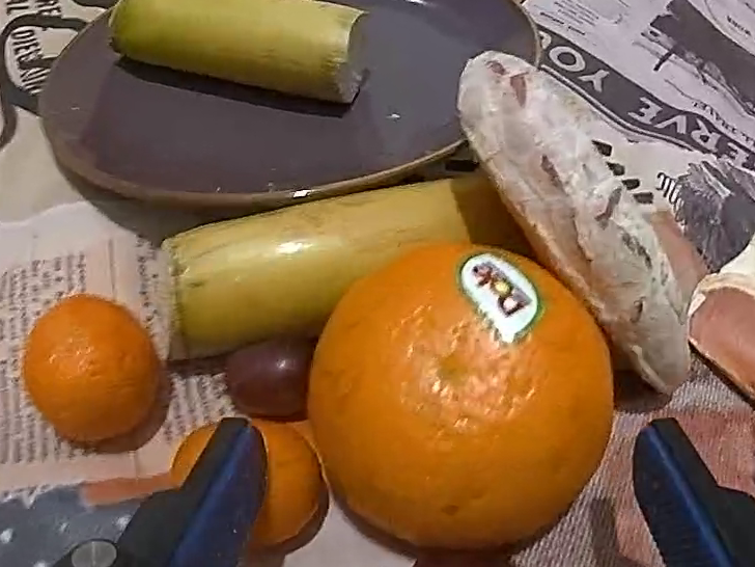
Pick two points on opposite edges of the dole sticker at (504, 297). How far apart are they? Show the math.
Physical size ≈ 1.9 cm
Endpoints: (470, 256), (529, 326)
Size in pixels = √((529 - 470)² + (326 - 256)²) = 92 px
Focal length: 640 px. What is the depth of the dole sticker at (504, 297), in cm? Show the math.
Depth = focal length × physical size / size in pixels = 640 × 1.9 / 92 = 13.2 cm
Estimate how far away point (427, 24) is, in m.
0.26
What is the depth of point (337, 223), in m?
0.16
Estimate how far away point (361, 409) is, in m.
0.12
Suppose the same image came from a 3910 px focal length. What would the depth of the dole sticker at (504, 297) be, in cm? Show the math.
Depth = focal length × physical size / size in pixels = 3910 × 1.9 / 92 = 80.8 cm
